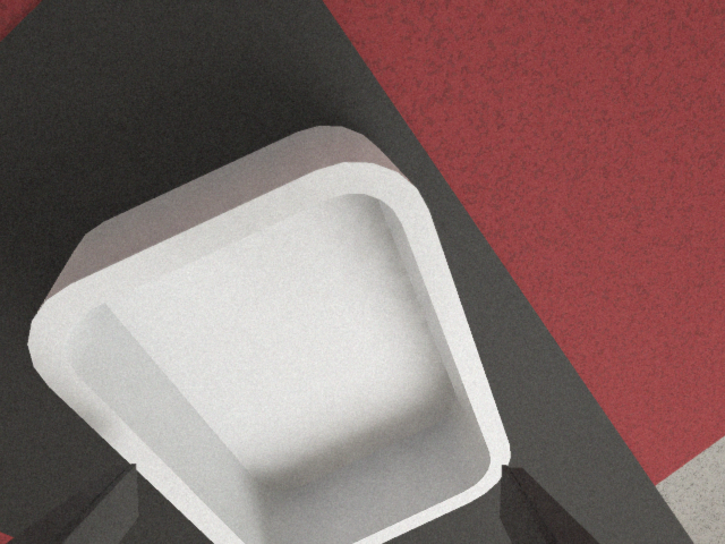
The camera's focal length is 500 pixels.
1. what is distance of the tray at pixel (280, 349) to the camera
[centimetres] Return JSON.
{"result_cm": 16.9}
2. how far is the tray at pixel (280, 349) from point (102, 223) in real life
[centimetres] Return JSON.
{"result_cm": 6.7}
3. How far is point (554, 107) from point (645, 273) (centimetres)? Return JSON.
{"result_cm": 8.4}
